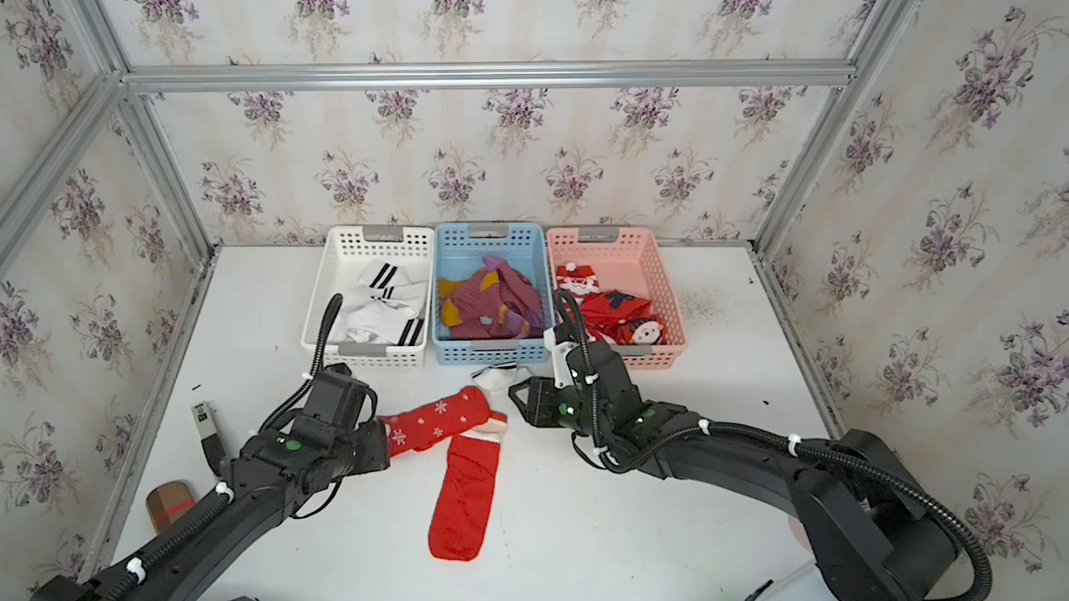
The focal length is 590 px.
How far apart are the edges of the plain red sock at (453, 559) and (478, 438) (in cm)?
18.6
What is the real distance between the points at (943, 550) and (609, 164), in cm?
83.1
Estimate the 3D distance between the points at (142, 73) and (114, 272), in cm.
32.3
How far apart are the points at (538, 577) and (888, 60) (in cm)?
94.9
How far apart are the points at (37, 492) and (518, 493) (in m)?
0.660
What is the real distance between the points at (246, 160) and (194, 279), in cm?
29.0
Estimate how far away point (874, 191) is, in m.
0.962
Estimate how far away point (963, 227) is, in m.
0.802
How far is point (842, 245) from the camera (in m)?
1.040
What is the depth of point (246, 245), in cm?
123.2
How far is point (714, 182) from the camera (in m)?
1.160
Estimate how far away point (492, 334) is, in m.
1.054
